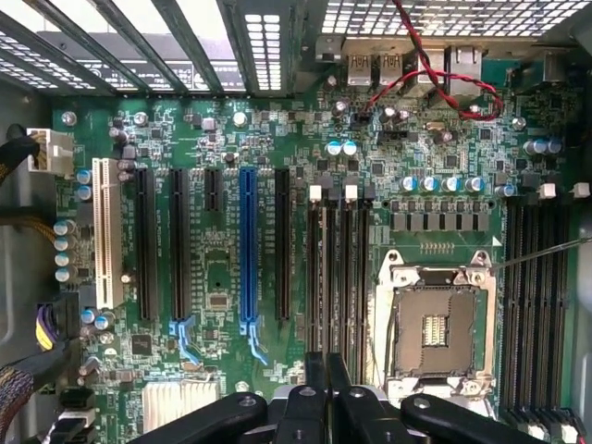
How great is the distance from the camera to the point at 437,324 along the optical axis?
228 mm

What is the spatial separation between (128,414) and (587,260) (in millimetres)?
305

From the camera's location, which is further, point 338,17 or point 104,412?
point 104,412

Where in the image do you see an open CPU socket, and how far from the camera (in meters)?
(435, 328), 0.229 meters

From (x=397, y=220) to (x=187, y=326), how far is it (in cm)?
14.0

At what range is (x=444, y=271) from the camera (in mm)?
226

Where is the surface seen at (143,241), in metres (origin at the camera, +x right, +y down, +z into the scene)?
(-0.090, 0.009, 0.215)

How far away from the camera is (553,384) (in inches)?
9.02

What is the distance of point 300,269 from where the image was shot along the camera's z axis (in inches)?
8.82

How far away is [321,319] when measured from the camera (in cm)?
22.5

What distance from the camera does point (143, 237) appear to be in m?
0.215

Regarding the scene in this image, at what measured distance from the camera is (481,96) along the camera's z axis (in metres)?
0.222

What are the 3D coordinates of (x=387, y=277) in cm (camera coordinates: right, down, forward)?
(5.7, 3.2, 22.5)

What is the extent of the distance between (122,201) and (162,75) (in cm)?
7.8

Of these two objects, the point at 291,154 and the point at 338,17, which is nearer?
the point at 338,17

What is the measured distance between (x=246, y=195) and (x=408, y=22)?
0.429 feet

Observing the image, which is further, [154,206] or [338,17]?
[154,206]

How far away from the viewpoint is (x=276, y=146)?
0.720 feet
